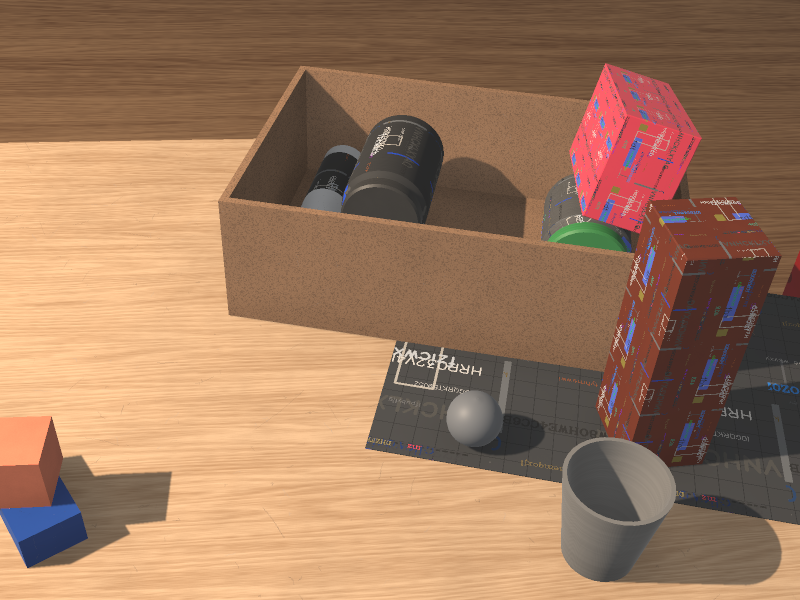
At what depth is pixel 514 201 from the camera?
973mm

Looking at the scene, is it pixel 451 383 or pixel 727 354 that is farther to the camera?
pixel 451 383

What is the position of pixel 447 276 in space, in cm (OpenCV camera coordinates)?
(3.9, -1.9, 74.4)

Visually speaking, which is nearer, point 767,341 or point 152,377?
point 152,377

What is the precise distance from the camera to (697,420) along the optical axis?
668 mm

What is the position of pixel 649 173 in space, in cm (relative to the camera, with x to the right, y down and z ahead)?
(20.0, -10.1, 73.4)

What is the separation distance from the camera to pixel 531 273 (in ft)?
2.389

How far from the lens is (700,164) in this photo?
8.394ft

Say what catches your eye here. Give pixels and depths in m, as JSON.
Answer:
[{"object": "box", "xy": [630, 148], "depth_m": 0.726}, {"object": "jar", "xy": [396, 171], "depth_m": 0.810}]

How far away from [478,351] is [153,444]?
279 millimetres

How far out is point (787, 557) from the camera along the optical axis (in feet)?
2.101

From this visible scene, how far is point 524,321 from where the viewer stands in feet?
2.492

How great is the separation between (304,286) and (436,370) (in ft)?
0.434

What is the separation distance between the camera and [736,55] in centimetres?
315.0

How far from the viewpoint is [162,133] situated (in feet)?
8.377

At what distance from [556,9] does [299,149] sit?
270.0 cm

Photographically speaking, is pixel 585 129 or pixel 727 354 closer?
pixel 727 354

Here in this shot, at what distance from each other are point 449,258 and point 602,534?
0.255 metres
